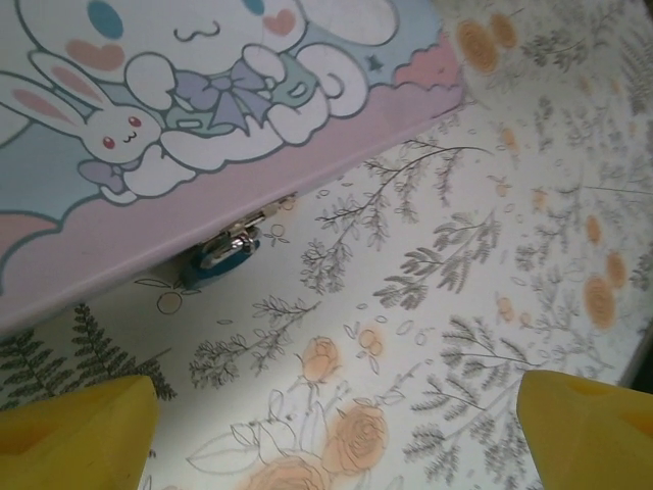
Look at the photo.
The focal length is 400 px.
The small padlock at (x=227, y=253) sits 11 cm from the camera.
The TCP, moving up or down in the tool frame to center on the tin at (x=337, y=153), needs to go 5 cm up.
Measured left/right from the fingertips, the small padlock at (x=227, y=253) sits 3 cm left.
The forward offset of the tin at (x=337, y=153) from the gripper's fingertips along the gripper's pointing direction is 3 cm.
